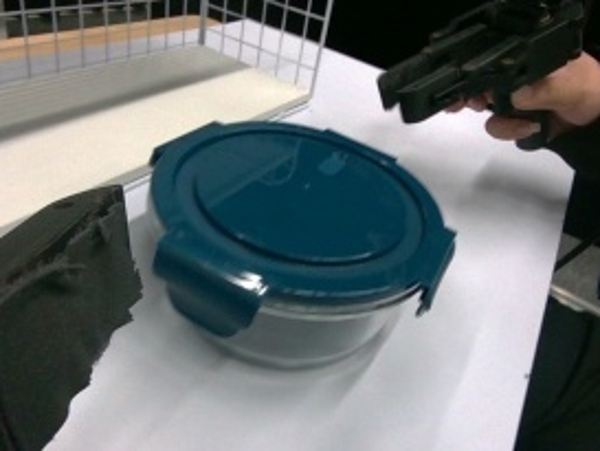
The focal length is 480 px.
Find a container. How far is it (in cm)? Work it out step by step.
Position in the image: (293, 234)
Edge pixels: (159, 244), (453, 244)
Apparent size = 453 − 159 = 294 px
Physical size ≈ 13.5 cm
Distance = focal length × physical size ÷ apparent size = 480 × 13.5 ÷ 294 = 22.0 cm
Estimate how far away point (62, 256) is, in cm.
6.9
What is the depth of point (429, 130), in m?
0.52
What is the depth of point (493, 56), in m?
0.29
